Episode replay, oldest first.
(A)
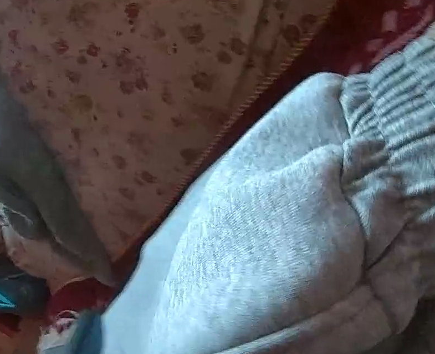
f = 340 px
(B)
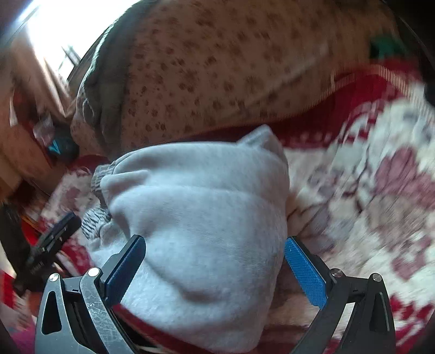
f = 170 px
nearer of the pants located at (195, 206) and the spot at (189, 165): pants located at (195, 206)
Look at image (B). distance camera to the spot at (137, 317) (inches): 4.0
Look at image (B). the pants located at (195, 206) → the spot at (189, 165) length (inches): 1.9
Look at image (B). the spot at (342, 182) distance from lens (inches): 8.3
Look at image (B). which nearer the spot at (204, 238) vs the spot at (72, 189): spot at (204, 238)
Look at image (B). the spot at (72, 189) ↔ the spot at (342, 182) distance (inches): 37.9
